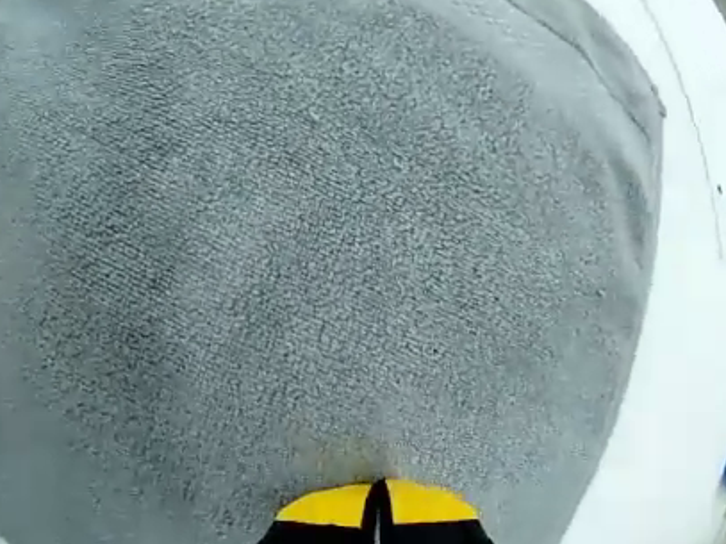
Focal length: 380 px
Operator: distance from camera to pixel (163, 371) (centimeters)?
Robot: 9.6 centimeters.
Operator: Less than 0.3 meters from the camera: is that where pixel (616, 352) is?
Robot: Yes.
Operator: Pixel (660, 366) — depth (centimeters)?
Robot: 16.3 centimeters.
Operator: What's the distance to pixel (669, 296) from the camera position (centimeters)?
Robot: 16.9 centimeters.
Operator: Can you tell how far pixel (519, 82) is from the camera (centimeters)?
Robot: 14.2 centimeters.
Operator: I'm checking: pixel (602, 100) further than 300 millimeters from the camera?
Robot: No.
